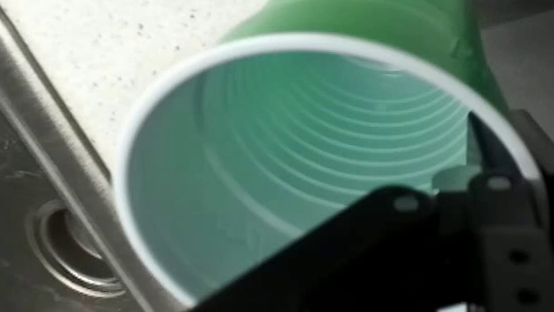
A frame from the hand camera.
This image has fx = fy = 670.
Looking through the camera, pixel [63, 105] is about 15.9 inches away.
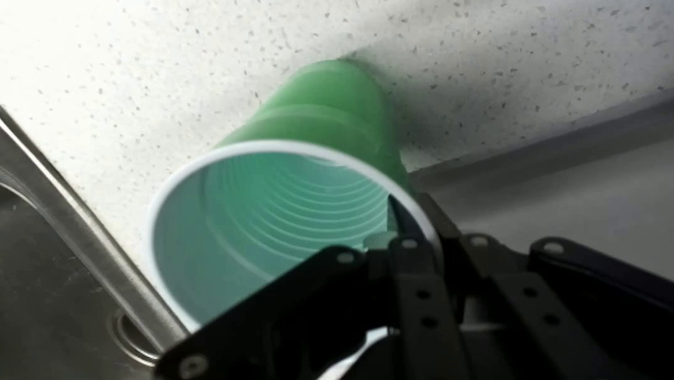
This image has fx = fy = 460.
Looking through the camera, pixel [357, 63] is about 9.6 inches away.
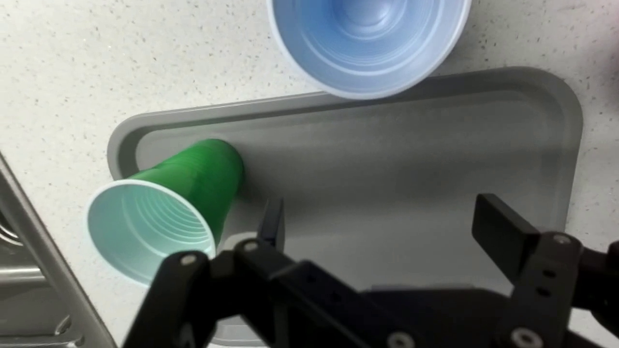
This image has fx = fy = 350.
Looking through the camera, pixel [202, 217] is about 8.9 inches away.
